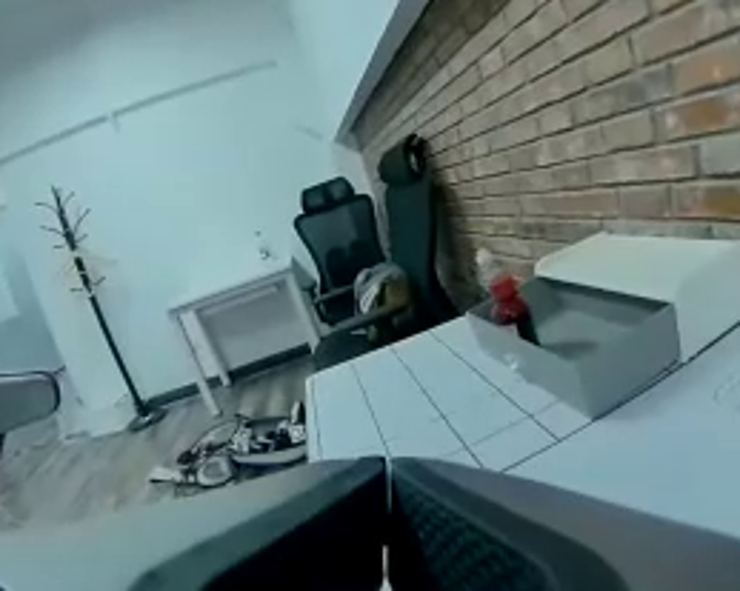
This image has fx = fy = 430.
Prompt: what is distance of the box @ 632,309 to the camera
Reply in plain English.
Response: The box @ 632,309 appears at a camera distance of 0.44 m.

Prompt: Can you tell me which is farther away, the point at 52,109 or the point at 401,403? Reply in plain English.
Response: Of the point at 52,109 and the point at 401,403, the one with the larger depth is the point at 52,109.

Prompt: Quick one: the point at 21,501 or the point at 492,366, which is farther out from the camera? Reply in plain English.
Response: Checking the point at 492,366 against the point at 21,501, the farther from the camera turns out to be the point at 21,501.

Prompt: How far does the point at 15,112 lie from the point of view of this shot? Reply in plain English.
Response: Measured from the camera, the point at 15,112 is 2.60 m away.

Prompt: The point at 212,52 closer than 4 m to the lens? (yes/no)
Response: Yes

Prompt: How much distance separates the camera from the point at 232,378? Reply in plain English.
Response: Relative to the camera, the point at 232,378 sits at a depth of 3.16 m.

